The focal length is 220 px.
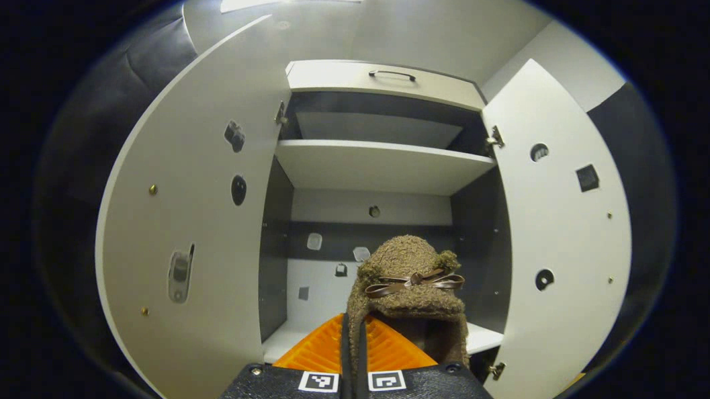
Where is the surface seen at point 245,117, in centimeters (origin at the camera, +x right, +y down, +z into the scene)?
(-13.4, -12.0, 22.5)

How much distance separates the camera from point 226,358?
0.135m

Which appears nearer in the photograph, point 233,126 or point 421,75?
point 233,126

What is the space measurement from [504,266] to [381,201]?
376 millimetres

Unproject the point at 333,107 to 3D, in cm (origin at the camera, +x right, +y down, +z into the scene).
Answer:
(-5.1, -26.0, 48.4)

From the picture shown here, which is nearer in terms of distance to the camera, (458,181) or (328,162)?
(328,162)

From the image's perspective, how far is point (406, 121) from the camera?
1.742 feet

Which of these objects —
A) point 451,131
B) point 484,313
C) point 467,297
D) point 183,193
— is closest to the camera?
point 183,193

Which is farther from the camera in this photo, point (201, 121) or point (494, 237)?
point (494, 237)

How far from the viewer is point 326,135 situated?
608 millimetres

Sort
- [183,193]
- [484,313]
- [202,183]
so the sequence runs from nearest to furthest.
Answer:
1. [183,193]
2. [202,183]
3. [484,313]

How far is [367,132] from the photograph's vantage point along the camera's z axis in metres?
0.592

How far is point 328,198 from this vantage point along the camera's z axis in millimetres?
587

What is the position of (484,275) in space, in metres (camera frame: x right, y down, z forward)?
(0.306, 0.194, 0.407)

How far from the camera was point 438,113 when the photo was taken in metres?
0.477

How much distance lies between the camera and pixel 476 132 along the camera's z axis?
18.47 inches

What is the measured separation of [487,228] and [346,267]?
0.370m

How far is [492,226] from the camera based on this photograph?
411 mm

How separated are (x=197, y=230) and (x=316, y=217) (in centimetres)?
42.1

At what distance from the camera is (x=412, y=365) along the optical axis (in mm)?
67

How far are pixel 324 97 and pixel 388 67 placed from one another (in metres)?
0.210

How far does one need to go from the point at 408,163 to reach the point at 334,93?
0.248 m

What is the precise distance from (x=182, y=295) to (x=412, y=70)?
2.238ft
